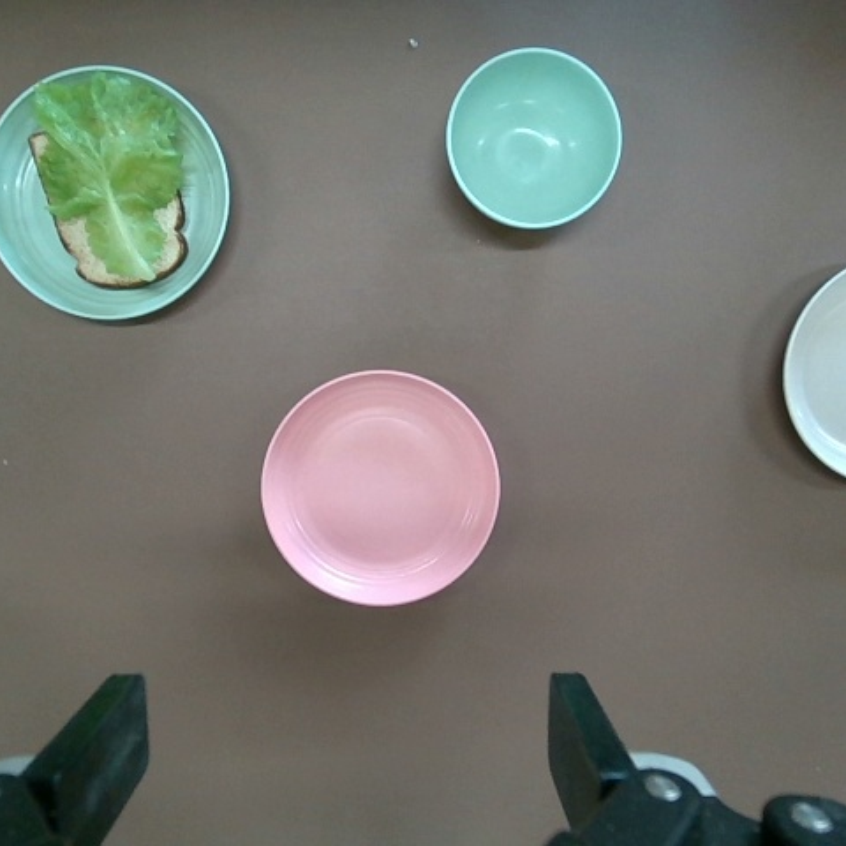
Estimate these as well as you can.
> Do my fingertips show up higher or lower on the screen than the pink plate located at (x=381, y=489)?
Lower
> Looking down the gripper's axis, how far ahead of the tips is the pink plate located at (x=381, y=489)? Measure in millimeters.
426 millimeters
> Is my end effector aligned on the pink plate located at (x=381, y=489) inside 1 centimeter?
No
